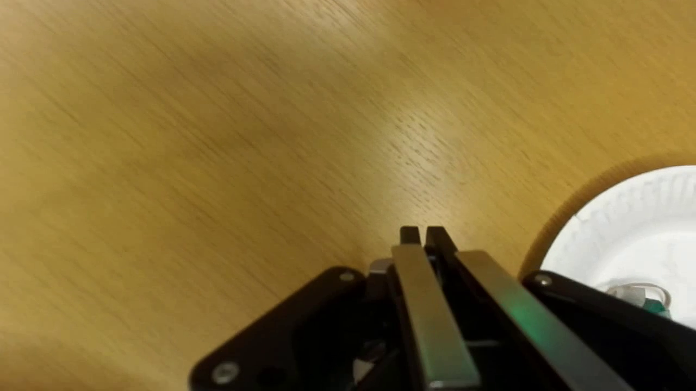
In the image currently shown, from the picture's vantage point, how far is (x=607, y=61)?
0.258m

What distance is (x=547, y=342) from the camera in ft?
0.255

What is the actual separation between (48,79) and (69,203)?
0.220ft

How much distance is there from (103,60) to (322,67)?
11.8cm

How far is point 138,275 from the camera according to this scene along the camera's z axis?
212 mm

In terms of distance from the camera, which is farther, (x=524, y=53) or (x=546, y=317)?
(x=524, y=53)

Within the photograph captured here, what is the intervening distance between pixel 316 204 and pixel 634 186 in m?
0.189

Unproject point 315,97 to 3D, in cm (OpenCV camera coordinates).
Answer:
(-2.0, -5.8, 22.9)

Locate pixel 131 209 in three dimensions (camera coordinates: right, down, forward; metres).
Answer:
(-0.116, 0.006, 0.213)

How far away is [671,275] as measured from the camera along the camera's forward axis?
250 millimetres

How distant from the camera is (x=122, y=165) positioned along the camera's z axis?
213 millimetres

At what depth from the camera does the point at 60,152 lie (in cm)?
21.0

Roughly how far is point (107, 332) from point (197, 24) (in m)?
0.173

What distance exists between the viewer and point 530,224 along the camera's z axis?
24.4cm

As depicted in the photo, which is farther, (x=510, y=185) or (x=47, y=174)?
(x=510, y=185)

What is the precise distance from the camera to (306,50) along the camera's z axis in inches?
9.08

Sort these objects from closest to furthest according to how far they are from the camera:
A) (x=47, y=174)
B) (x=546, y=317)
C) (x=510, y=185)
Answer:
(x=546, y=317) → (x=47, y=174) → (x=510, y=185)

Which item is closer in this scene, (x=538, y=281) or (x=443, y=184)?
(x=538, y=281)

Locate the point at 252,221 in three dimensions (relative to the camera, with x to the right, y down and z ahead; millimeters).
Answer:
(-54, 13, 221)

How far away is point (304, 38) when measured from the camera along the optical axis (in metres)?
0.231

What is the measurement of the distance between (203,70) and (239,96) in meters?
0.024

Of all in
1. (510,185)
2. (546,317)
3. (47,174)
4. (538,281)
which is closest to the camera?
(546,317)

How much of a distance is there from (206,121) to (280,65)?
0.172 feet
